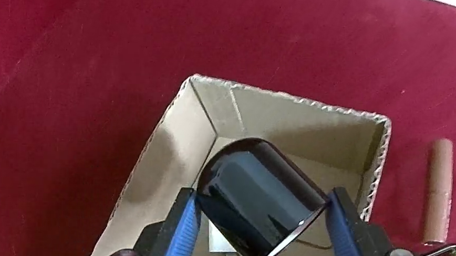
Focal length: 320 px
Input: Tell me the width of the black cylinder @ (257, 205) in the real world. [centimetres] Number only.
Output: 3.8
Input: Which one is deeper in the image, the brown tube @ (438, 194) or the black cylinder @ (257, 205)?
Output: brown tube
